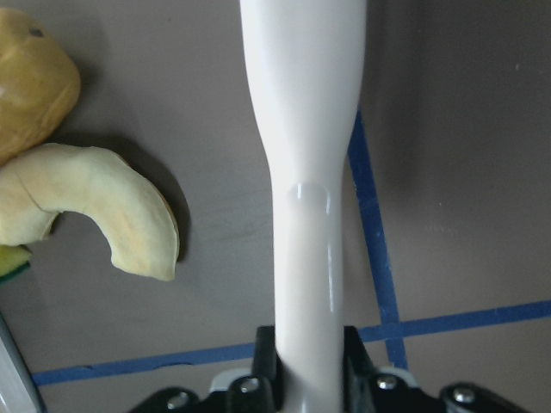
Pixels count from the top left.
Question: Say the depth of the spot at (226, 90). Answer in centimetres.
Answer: ~18.4 cm

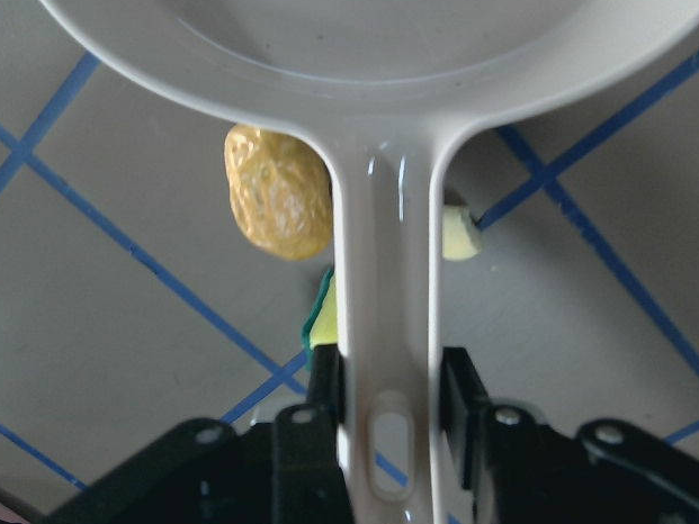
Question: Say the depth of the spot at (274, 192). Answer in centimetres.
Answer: ~25.5 cm

